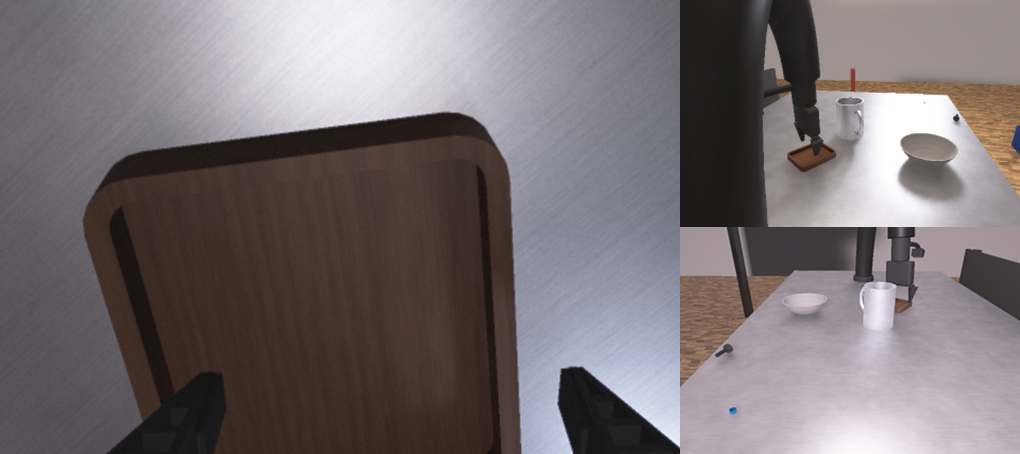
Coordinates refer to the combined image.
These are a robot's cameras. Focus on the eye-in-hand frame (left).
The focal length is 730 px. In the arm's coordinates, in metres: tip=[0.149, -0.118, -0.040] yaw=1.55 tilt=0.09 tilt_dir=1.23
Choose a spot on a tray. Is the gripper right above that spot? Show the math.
Tray: pixel (321, 285)
Going straight down, the gripper lands at: (384, 335)
Offset right in the picture: about -0.013 m
Offset up in the picture: about 0.014 m
Picture right, in the arm's axes = (cos(yaw), sin(yaw)) = (cos(1.55), sin(1.55)) = (0.021, 1.000)
Picture up, in the arm's axes = (-sin(yaw), cos(yaw)) = (-1.000, 0.021)
Move = offset right * picture right + offset up * picture up = -0.013 * (0.021, 1.000) + 0.014 * (-1.000, 0.021) = (-0.014, -0.013) m
Goal = tip + move = (0.149, -0.118) + (-0.014, -0.013) = (0.135, -0.131) m
Length of the move = sqrt((-0.014)^2 + (-0.013)^2) = 0.019 m
Lined up (within 0.02 m)? 0.019 < 0.02, so yes
